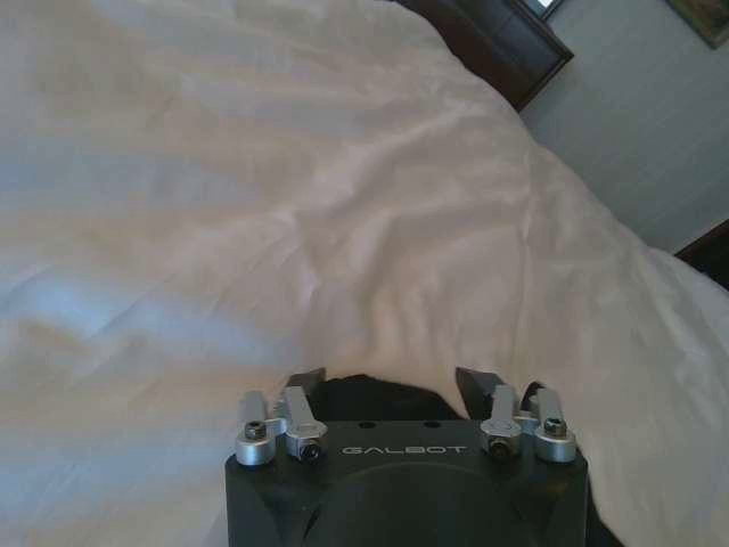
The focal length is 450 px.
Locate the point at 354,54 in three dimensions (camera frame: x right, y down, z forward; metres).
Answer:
(-0.016, -0.303, 0.600)

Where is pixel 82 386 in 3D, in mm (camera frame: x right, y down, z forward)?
(-96, 36, 151)

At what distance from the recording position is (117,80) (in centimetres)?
24.7

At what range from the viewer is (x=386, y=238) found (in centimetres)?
33.5

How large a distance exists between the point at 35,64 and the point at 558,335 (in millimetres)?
432

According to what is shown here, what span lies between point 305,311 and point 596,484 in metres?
0.239

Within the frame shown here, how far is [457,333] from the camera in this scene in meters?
0.314

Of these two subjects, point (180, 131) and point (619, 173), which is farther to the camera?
point (619, 173)

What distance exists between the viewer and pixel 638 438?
1.314 feet

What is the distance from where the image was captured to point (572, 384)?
0.382 m

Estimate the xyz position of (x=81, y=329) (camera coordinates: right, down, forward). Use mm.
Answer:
(-103, 18, 160)

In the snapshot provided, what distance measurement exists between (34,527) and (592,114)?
11.091ft

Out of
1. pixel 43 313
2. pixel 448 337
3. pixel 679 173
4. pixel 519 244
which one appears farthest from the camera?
pixel 679 173

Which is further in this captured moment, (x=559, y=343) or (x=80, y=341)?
(x=559, y=343)

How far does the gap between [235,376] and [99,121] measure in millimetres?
144

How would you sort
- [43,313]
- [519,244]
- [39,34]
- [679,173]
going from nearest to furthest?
1. [43,313]
2. [39,34]
3. [519,244]
4. [679,173]

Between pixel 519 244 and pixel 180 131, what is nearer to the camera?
pixel 180 131

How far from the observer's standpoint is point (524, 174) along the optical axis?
0.752m

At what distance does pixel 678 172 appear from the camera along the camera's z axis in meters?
2.915

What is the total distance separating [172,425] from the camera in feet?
0.534

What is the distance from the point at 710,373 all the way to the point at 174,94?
2.680 ft

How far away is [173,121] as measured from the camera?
264 mm

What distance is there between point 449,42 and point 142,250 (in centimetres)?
273.3
